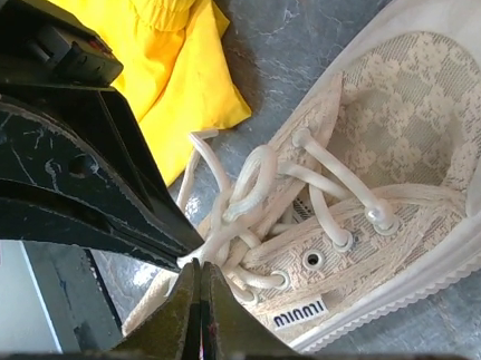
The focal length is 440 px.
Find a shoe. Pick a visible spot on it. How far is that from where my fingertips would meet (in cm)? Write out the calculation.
Where the fingertips would meet: at (203, 275), depth: about 14.9 cm
Shoe: at (420, 157), depth: about 16.8 cm
Ahead = object depth - fingertip depth = 16.8 - 14.9 = 1.9 cm
Right of the fingertips: about 8.4 cm
Down from the fingertips: about -4.3 cm
Total distance = sqrt(ahead^2 + right^2 + down^2) = sqrt(1.9^2 + 8.4^2 + (-4.3)^2) = 9.6 cm
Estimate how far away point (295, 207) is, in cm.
18.0
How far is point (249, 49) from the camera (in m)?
0.270
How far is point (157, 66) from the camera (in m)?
0.297
